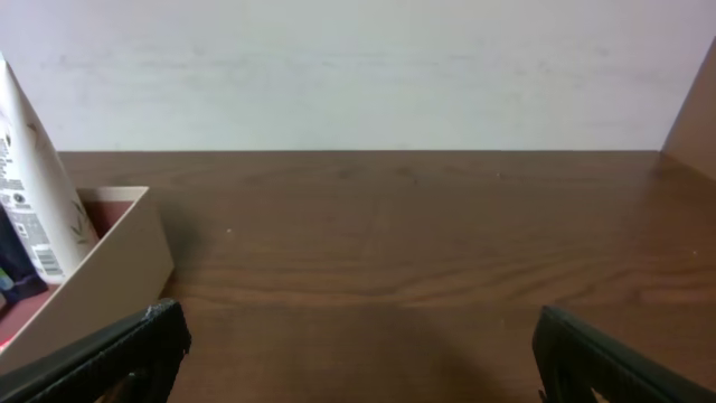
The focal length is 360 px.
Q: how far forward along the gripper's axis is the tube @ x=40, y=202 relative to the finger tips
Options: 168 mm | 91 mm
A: 168 mm
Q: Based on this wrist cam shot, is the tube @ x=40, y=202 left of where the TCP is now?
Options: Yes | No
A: Yes
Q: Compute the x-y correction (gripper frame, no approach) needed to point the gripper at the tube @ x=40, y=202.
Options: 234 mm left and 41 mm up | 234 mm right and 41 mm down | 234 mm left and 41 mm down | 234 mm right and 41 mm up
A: 234 mm left and 41 mm down
